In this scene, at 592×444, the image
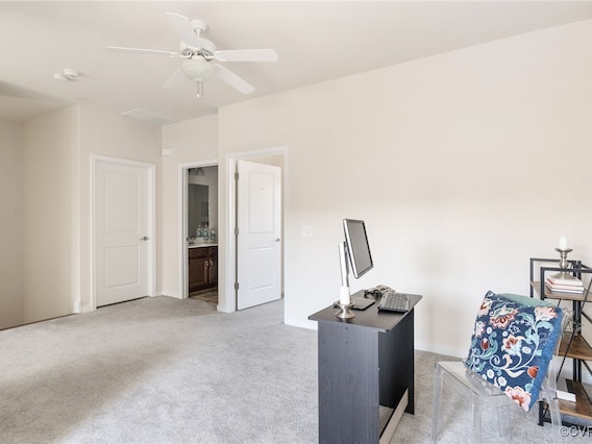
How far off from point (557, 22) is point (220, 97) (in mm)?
3217

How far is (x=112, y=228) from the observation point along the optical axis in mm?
4766

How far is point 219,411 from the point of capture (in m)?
2.16

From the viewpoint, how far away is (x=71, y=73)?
341 cm

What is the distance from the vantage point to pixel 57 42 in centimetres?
282

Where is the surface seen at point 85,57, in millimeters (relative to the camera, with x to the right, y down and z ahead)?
(-1902, -1486, 3104)

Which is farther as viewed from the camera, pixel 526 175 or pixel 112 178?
pixel 112 178

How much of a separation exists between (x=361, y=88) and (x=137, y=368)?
127 inches

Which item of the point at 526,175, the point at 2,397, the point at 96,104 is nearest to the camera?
the point at 2,397

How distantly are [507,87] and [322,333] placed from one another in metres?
2.52

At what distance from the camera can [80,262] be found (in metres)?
4.42

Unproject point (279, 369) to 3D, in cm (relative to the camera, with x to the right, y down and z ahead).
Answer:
(-13, 118, 277)

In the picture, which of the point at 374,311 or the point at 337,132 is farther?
the point at 337,132

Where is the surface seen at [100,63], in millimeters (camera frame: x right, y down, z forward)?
(-1833, -1490, 3216)

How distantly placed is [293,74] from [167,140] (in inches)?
108

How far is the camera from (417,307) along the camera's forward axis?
10.5 ft

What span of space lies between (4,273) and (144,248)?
2.07 m

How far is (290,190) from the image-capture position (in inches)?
153

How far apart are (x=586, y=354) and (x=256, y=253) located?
3.54 meters

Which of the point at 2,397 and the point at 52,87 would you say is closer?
the point at 2,397

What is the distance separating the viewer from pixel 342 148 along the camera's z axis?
3560mm

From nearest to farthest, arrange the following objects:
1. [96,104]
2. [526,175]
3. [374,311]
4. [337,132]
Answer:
[374,311], [526,175], [337,132], [96,104]

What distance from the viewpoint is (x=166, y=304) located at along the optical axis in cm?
479
